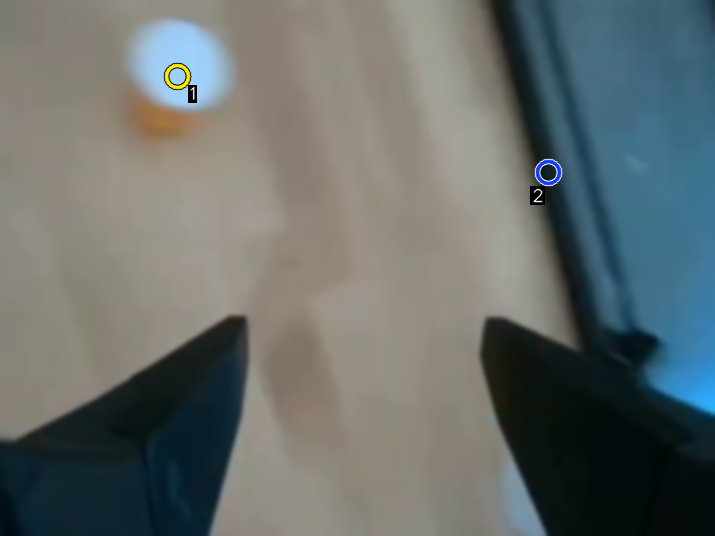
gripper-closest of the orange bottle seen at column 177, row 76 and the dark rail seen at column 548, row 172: The orange bottle
